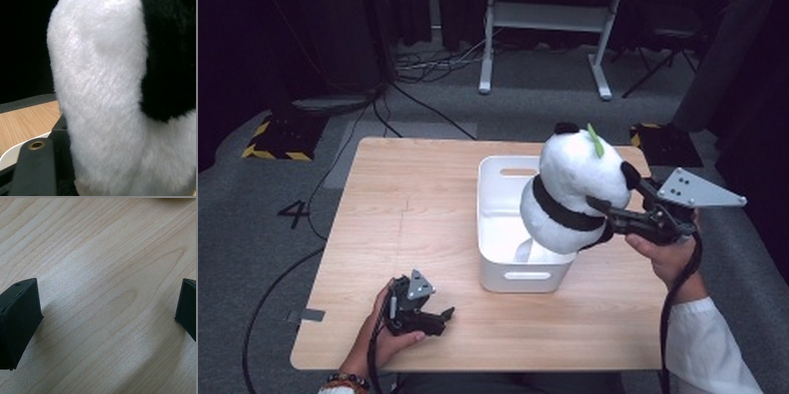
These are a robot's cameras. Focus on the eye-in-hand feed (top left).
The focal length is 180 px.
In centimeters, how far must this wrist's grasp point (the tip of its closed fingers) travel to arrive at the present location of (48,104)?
57.5

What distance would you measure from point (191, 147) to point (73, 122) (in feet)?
0.149

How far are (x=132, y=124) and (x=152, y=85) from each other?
0.015m

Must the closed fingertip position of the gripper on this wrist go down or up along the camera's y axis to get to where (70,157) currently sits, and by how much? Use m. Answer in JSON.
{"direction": "down", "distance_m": 0.019}

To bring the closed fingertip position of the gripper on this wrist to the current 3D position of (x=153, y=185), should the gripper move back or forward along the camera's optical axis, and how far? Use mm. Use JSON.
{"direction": "back", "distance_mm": 44}

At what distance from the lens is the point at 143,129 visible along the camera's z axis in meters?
0.059

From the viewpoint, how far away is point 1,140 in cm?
47.9

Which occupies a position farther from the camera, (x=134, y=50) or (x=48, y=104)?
(x=48, y=104)

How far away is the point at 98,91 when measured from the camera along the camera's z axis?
6.1cm

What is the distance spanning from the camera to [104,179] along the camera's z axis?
69 mm

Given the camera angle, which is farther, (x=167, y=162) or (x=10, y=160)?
(x=10, y=160)

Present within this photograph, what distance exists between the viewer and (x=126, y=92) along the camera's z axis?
58mm

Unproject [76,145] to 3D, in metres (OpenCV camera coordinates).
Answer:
(-0.008, 0.019, 0.072)

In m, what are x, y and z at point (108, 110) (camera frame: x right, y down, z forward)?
(0.004, 0.004, 0.061)

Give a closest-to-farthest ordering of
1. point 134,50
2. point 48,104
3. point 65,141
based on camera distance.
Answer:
point 134,50
point 65,141
point 48,104

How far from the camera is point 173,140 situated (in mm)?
60

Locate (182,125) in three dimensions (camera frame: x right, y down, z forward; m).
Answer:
(0.029, 0.009, 0.058)

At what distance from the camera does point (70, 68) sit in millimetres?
66

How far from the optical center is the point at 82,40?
62mm

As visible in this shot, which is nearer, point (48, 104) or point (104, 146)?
point (104, 146)

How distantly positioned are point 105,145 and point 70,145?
0.017 m

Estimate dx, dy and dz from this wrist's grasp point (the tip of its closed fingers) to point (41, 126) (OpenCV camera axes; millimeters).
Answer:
(-185, 78, 427)

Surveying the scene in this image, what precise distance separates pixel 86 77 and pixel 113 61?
0.012m

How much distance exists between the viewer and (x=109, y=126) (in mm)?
62

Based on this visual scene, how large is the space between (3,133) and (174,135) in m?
0.529

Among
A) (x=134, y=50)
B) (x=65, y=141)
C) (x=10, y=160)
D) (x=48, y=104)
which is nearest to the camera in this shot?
(x=134, y=50)
